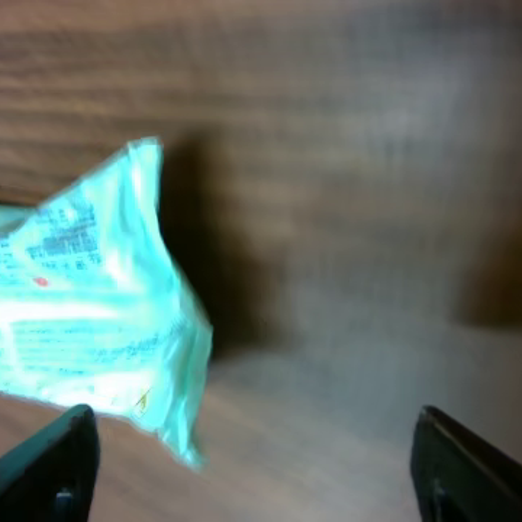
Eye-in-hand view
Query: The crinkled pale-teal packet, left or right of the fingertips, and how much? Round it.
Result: left: 5 cm
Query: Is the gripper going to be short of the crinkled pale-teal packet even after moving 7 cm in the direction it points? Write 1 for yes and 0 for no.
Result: 0
